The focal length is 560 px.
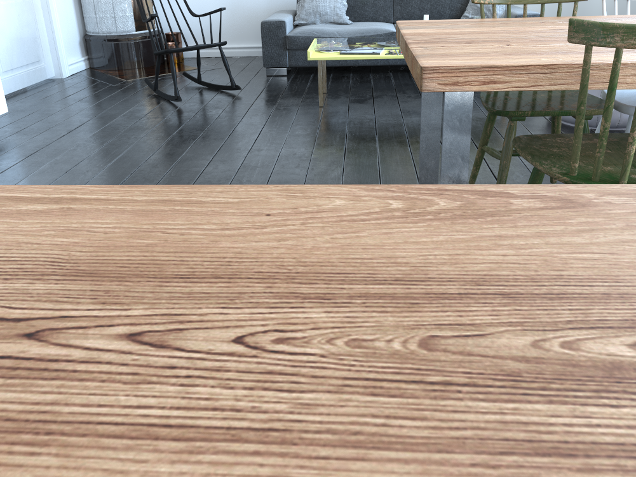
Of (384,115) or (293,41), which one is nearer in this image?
(384,115)

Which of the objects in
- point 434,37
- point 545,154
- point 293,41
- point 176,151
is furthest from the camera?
point 293,41

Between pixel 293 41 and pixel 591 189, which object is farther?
pixel 293 41

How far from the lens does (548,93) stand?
212 cm

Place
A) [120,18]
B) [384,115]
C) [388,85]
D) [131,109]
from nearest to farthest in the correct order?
[384,115] → [131,109] → [388,85] → [120,18]

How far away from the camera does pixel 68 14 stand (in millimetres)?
5130

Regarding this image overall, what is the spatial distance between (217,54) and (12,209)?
610 cm

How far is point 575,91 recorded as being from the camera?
2.14 m

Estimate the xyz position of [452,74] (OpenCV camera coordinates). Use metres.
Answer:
(0.31, -0.38, 1.27)

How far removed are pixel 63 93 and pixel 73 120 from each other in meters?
0.96

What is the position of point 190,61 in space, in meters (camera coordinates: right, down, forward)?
(-1.33, -1.84, 5.67)

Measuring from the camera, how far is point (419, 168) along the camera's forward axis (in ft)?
7.47

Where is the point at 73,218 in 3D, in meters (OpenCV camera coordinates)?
(-0.08, -0.01, 0.19)

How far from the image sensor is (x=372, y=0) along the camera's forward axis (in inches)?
203

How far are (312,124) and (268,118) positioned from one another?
0.34 meters

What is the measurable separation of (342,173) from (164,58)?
4.09 m

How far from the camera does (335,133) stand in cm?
322

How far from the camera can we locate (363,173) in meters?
2.65

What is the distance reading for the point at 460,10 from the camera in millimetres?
5107

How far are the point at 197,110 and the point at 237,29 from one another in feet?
7.77

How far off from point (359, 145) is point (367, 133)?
0.77ft

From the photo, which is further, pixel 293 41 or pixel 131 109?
pixel 293 41

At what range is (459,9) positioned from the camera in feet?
16.7
